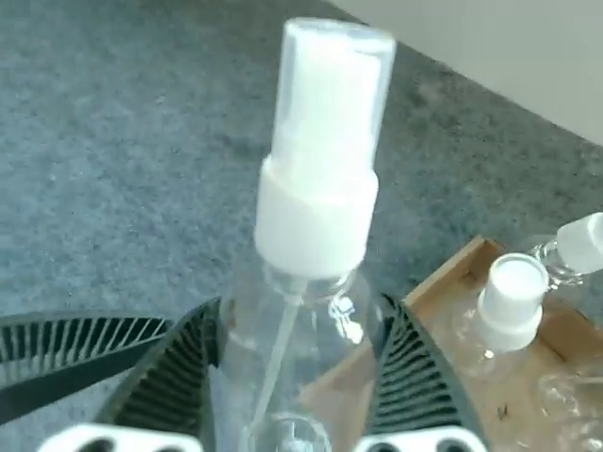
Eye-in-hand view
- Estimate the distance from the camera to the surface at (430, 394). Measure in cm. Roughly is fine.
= 9
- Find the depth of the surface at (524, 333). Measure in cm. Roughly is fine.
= 16
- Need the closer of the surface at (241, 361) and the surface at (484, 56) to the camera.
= surface at (241, 361)
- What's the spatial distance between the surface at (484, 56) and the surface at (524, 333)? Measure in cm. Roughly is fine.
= 30
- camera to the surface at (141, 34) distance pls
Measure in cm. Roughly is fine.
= 42
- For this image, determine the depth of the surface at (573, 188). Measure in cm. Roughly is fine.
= 34
